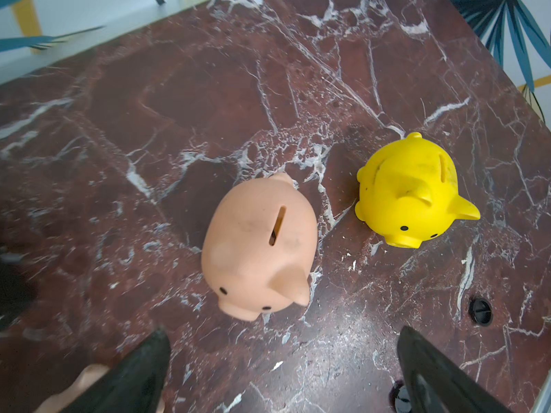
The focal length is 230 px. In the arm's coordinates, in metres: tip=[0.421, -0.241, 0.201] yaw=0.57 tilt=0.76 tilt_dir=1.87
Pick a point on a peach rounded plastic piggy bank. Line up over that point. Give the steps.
Peach rounded plastic piggy bank: pixel (261, 238)
Where the gripper would land: (254, 306)
Error right in the image ≈ 0.003 m
Error up in the image ≈ 0.048 m
Image right, in the arm's axes = (cos(yaw), sin(yaw)) = (cos(0.57), sin(0.57)) = (0.842, 0.540)
Image up, in the arm's axes = (-sin(yaw), cos(yaw)) = (-0.540, 0.842)
Move = error right × image right + error up × image up = 0.003 × (0.842, 0.540) + 0.048 × (-0.540, 0.842) = (-0.023, 0.042) m
New position = tip + move = (0.421, -0.241) + (-0.023, 0.042) = (0.398, -0.199) m
Length of the move = √((-0.023)² + 0.042²) = 0.048 m
Lined up already (within 0.02 m)? 0.048 ≥ 0.02, so no
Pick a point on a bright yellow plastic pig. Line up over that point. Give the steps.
Bright yellow plastic pig: pixel (411, 204)
Where the gripper would land: (254, 306)
Error right in the image ≈ 0.154 m
Error up in the image ≈ 0.085 m
Image right, in the arm's axes = (cos(yaw), sin(yaw)) = (cos(0.57), sin(0.57)) = (0.842, 0.540)
Image up, in the arm's axes = (-sin(yaw), cos(yaw)) = (-0.540, 0.842)
Move = error right × image right + error up × image up = 0.154 × (0.842, 0.540) + 0.085 × (-0.540, 0.842) = (0.084, 0.155) m
New position = tip + move = (0.421, -0.241) + (0.084, 0.155) = (0.505, -0.086) m
Length of the move = √(0.084² + 0.155²) = 0.176 m
Lined up already (within 0.02 m)? 0.176 ≥ 0.02, so no
